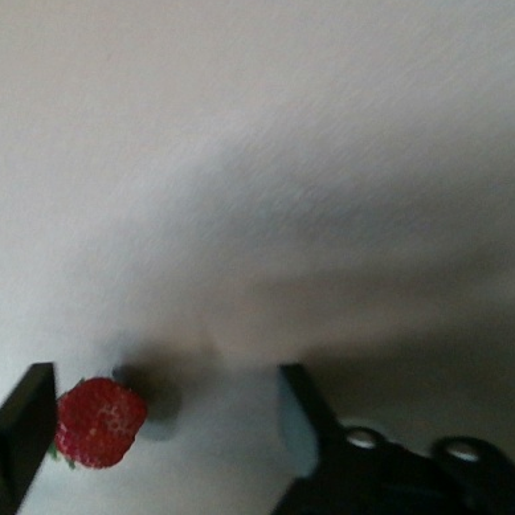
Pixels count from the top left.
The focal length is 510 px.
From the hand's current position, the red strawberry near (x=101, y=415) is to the left.
